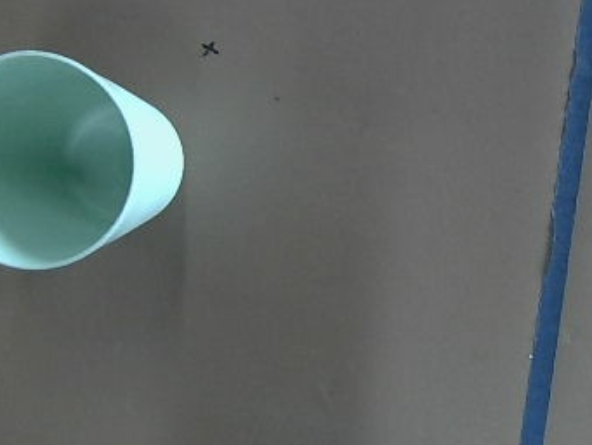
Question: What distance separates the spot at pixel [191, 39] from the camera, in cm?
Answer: 36.3 centimetres

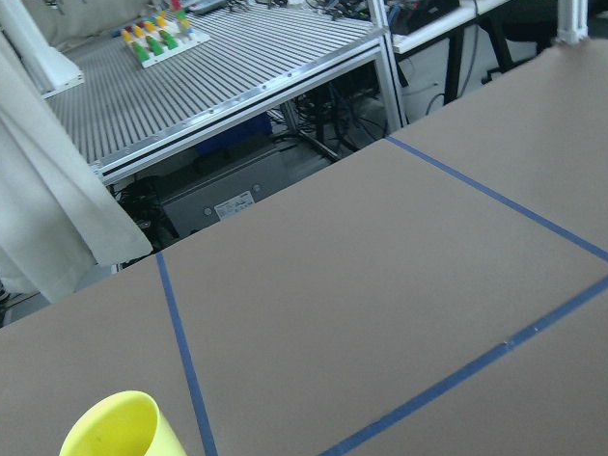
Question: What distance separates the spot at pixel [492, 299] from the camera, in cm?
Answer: 42.7 centimetres

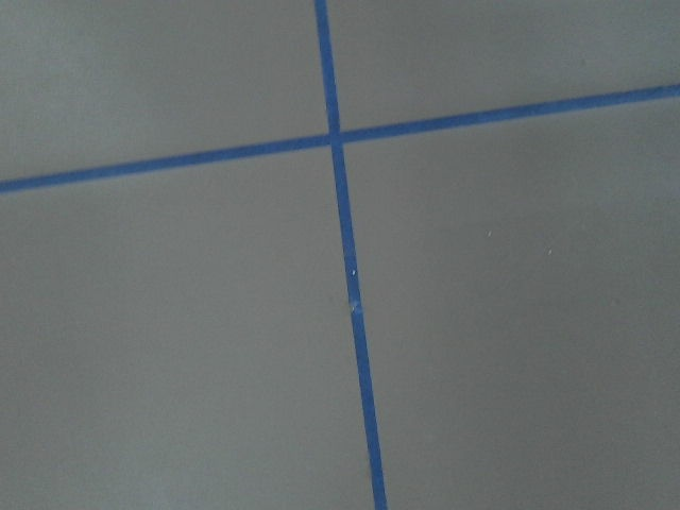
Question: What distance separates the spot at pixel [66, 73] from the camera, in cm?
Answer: 41.4 centimetres

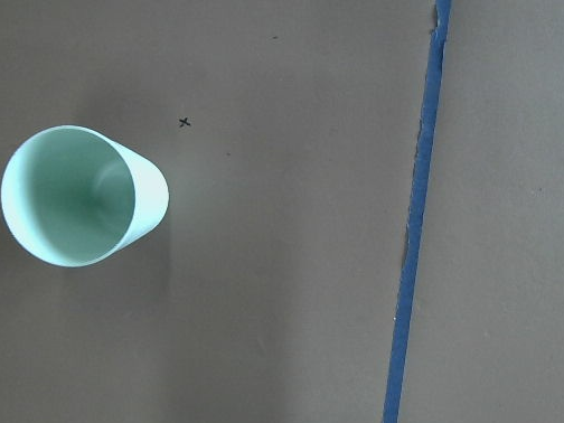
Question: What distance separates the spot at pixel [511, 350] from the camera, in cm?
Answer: 34.0 centimetres

